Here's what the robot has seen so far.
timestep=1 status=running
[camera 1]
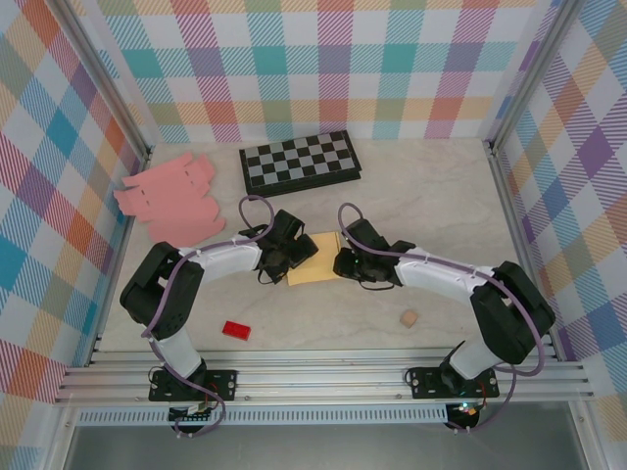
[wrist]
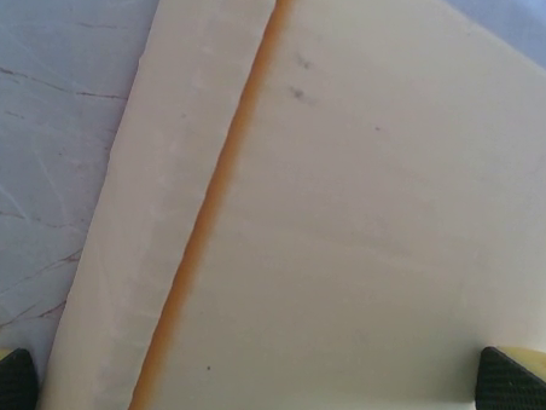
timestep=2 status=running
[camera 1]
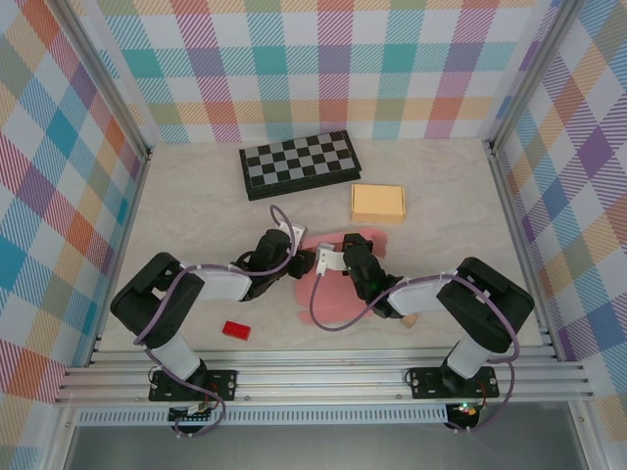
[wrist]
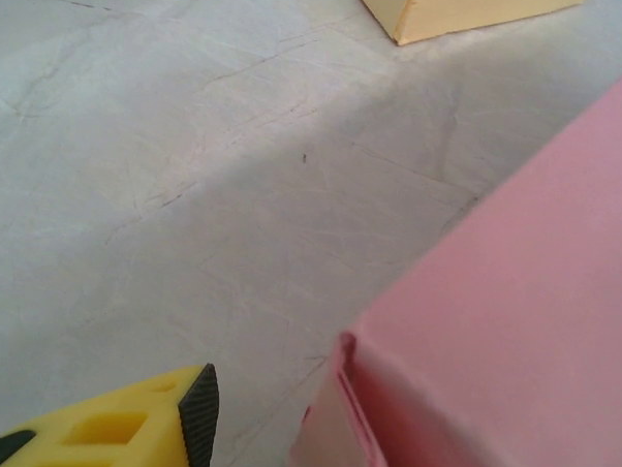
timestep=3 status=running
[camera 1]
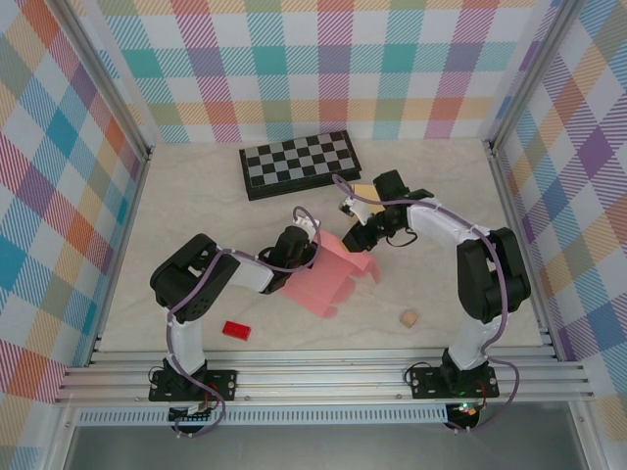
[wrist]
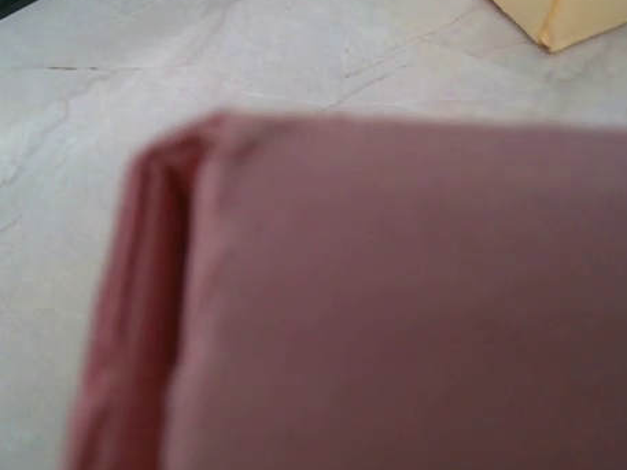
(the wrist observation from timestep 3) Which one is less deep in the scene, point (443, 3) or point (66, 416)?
point (66, 416)

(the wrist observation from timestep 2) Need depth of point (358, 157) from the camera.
17.5 centimeters or so.

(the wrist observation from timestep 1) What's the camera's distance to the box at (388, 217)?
Looks like 9.5 centimeters.

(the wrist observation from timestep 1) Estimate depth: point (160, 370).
Estimated at 7.5 centimeters.

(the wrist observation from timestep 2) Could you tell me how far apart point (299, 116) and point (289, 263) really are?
About 7.0 centimeters, straight-line.

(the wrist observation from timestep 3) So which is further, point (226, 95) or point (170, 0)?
Point (170, 0) is deeper.

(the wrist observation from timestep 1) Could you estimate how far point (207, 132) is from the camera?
The depth is 6.6 centimeters.

